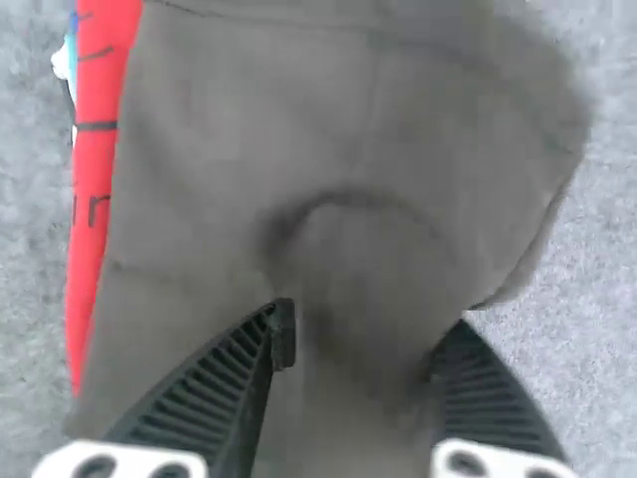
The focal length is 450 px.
Comparing the spot at pixel [28, 78] with the spot at pixel [90, 60], the object at greater depth is the spot at pixel [28, 78].
Measured in 3D, the distance from the spot at pixel [64, 440] to the spot at pixel [198, 443] is 19.9 cm.
Between the spot at pixel [545, 408] and the spot at pixel [43, 252], the one that comes first in depth is the spot at pixel [43, 252].
The distance separating the spot at pixel [90, 60] and the spot at pixel [2, 408] is roughly 18.0 cm.
Seen from the camera, the spot at pixel [64, 440] lies at a depth of 23.1 cm.
Looking at the spot at pixel [2, 408] and the spot at pixel [198, 443], the one further back is the spot at pixel [2, 408].
The vector from the spot at pixel [545, 408] to the spot at pixel [28, 78] has a length of 35.6 cm.
